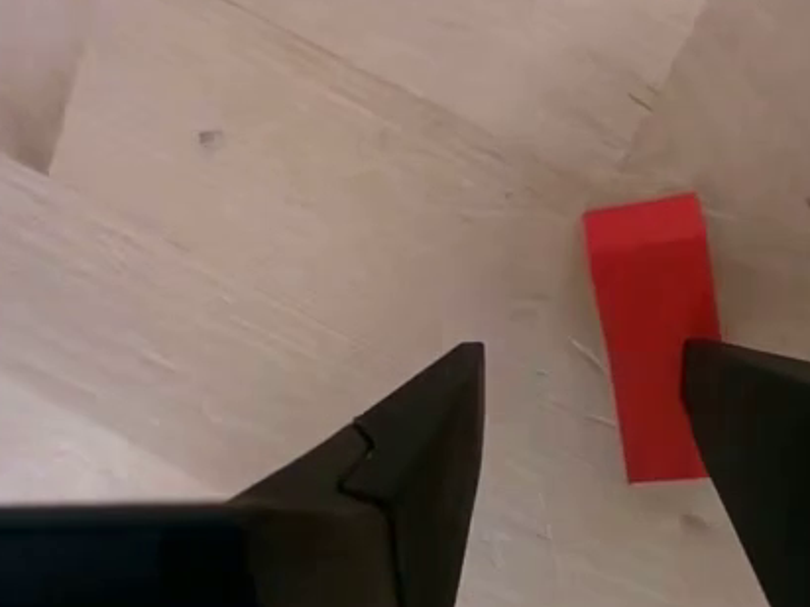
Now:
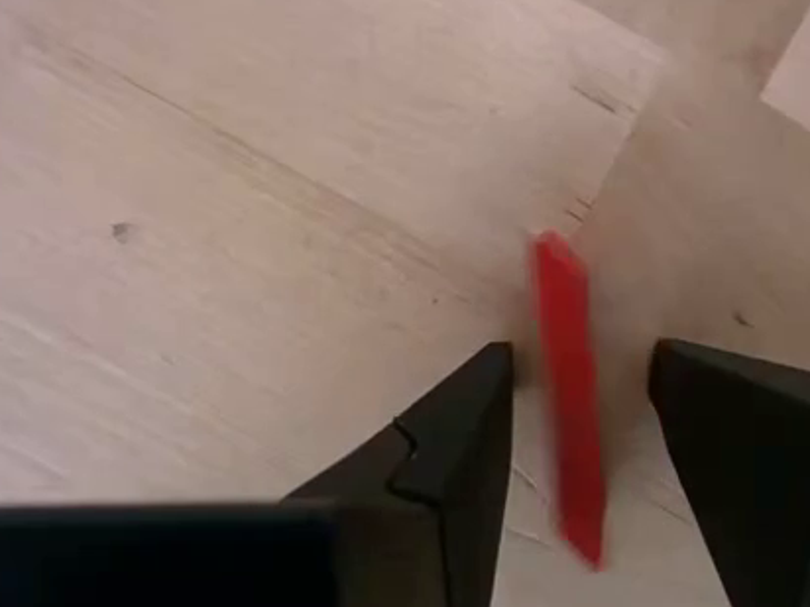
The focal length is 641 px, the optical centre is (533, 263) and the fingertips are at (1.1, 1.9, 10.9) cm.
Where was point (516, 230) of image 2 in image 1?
[583, 118]
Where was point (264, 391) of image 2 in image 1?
[348, 287]
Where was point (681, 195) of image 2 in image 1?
[751, 77]
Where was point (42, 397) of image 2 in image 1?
[148, 298]
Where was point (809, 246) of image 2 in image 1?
out of view
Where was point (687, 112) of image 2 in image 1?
out of view
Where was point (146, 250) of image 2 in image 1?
[232, 156]
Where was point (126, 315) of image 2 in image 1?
[218, 218]
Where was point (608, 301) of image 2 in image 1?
[676, 187]
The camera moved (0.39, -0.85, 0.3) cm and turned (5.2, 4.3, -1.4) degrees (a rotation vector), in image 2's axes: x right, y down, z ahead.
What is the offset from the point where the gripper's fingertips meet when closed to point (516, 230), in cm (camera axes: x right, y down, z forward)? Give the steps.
Same point in image 1: (583, 118)
Lens distortion: small
With the camera's turn undone = (583, 118) rotated by (-5.2, -4.3, 1.4) degrees = (537, 179)
Parallax in y = 179 − 230 = -51 px
Pixels from centre = 179 − 263 = -84 px
Depth = (focal length × move down − pixels from centre × move ahead) / parallax = (641 × (-0.85) − (-84) × 0.3) / (-51) = (-544.85 − (-25.2)) / (-51) = -519.65 / (-51) = 10.2 cm
Right of the camera = (x − centre x) × depth / focal length = (516 − 533) × 10.2 / 641 = -0.3 cm
Down from the camera = (y − centre y) × depth / focal length = (230 − 263) × 10.2 / 641 = -0.5 cm
From the fingertips = (right, down, depth) − fingertips = (-0.3, -0.5, 10.2) − (1.1, 1.9, 10.9) = (-1.4, -2.4, -0.7) cm
Would closing now pinch that exact spot? no
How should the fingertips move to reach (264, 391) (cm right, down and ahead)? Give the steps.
Same point in image 1: (348, 287)
Lens distortion: small
With the camera's turn undone = (348, 287) rotated by (-5.2, -4.3, 1.4) degrees = (292, 342)
Parallax in y = 342 − 391 = -49 px
Pixels from centre = 342 − 263 = 79 px
Depth = (focal length × move down − pixels from centre × move ahead) / parallax = (641 × (-0.85) − 79 × 0.3) / (-49) = (-544.85 − 23.7) / (-49) = -568.55 / (-49) = 11.6 cm
Right of the camera = (x − centre x) × depth / focal length = (264 − 533) × 11.6 / 641 = -4.9 cm
Down from the camera = (y − centre y) × depth / focal length = (391 − 263) × 11.6 / 641 = 2.3 cm
From the fingertips = (right, down, depth) − fingertips = (-4.9, 2.3, 11.6) − (1.1, 1.9, 10.9) = (-6.0, 0.4, 0.7) cm
Would closing now pinch that exact spot? no
